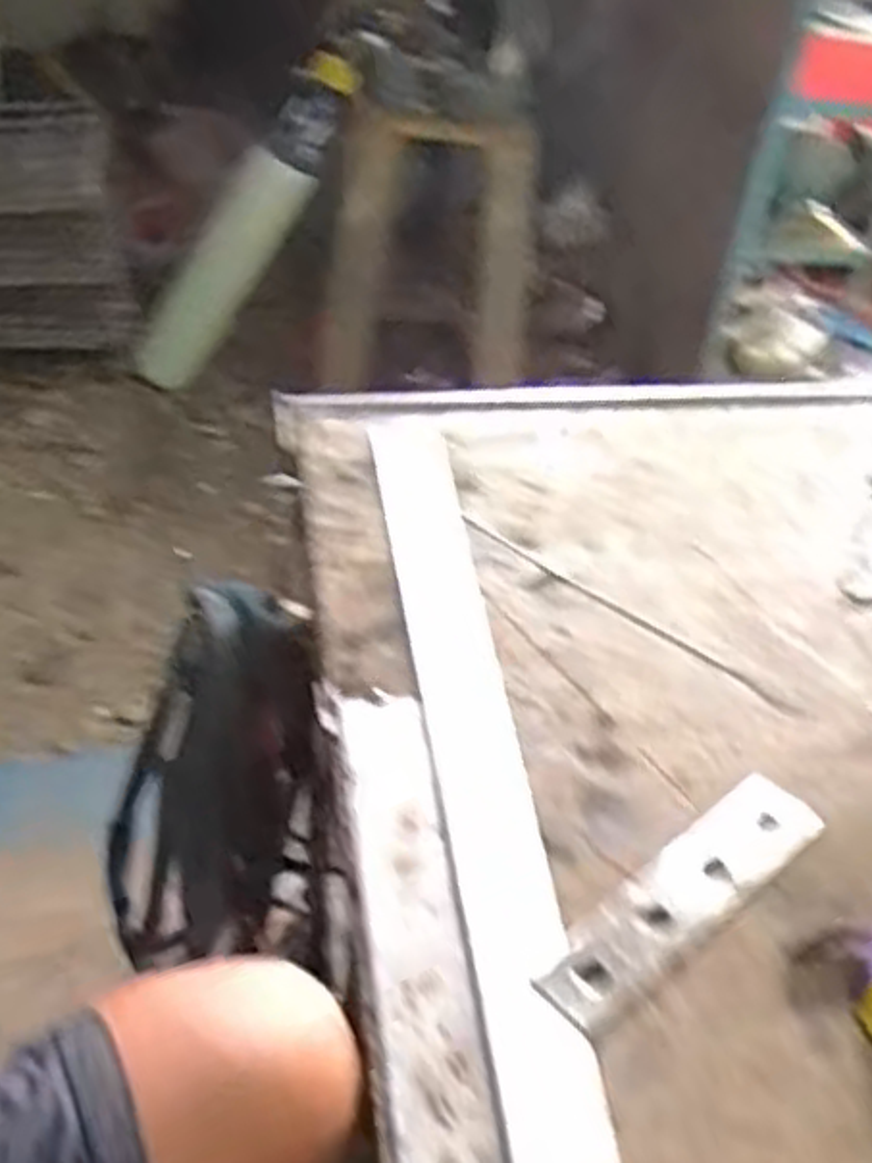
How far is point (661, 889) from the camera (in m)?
0.62
